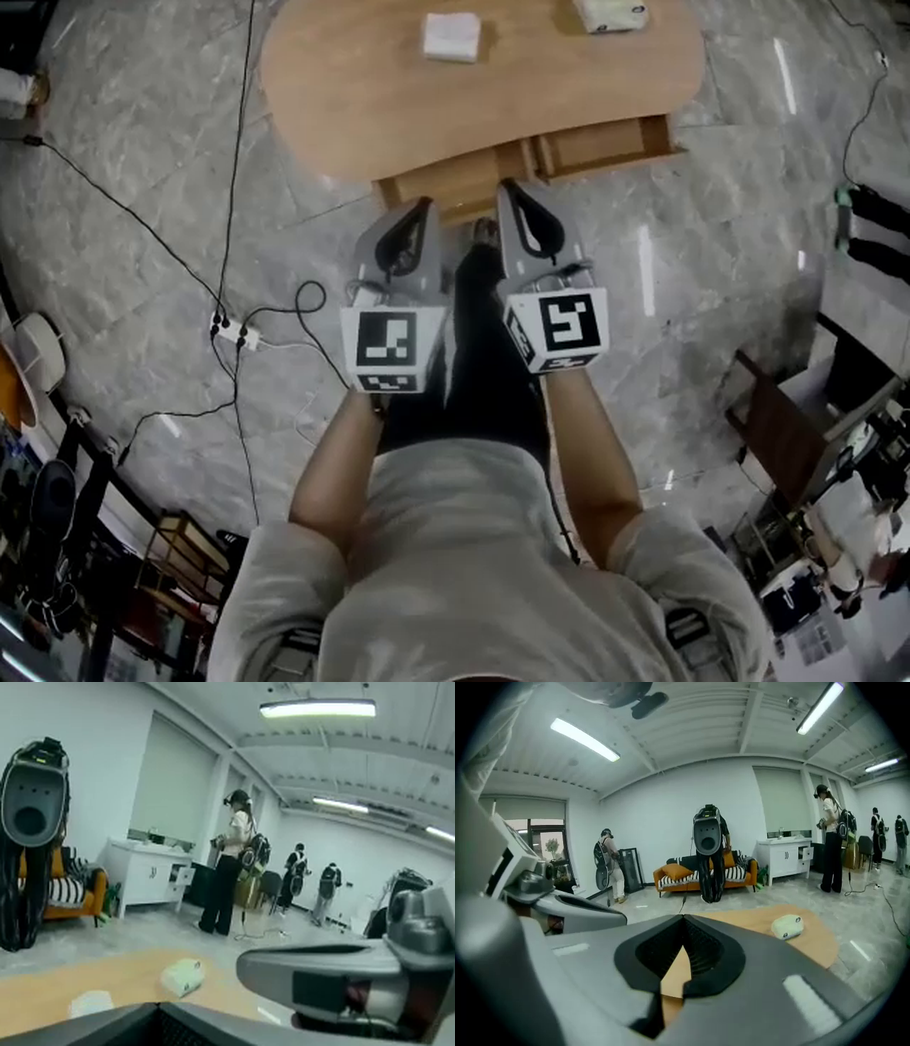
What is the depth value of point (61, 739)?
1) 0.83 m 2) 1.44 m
2) 1.44 m
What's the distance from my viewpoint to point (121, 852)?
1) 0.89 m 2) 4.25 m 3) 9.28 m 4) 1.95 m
4) 1.95 m
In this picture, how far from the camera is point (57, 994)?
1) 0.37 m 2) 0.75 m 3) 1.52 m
1) 0.37 m
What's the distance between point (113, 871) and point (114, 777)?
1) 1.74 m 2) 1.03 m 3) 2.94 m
2) 1.03 m
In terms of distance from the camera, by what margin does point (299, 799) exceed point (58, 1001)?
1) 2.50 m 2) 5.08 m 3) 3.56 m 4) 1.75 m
2) 5.08 m
